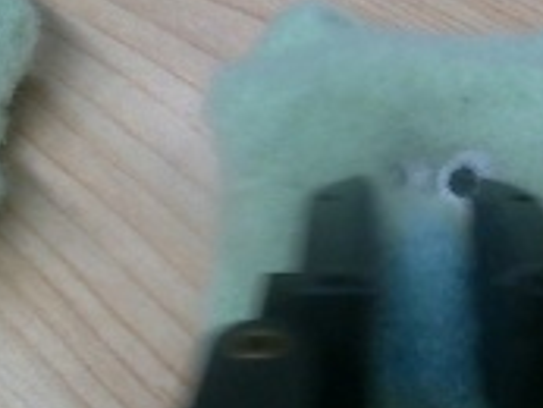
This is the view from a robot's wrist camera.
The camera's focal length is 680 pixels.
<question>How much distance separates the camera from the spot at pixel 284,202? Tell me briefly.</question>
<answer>I'd estimate 9.3 cm.</answer>
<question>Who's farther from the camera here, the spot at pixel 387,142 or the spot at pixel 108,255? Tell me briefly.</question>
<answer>The spot at pixel 108,255, it's more distant.</answer>
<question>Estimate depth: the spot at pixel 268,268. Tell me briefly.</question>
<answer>Somewhere near 9.4 cm.</answer>
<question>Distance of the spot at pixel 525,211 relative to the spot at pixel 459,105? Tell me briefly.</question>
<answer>Around 1.8 cm, point to point.</answer>
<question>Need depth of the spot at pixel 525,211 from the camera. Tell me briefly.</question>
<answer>Roughly 7.8 cm from the viewpoint.</answer>
